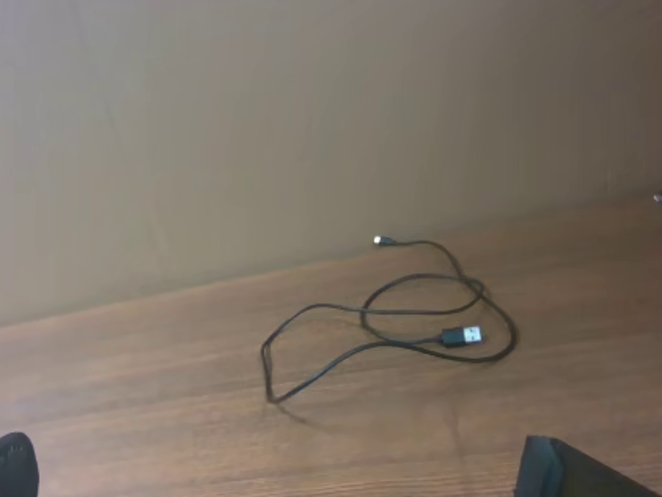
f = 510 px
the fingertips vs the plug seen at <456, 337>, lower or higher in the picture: Lower
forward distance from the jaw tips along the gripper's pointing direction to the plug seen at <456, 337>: 0.289 metres
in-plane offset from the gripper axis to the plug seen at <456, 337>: Right 0.138 metres, down 0.150 metres
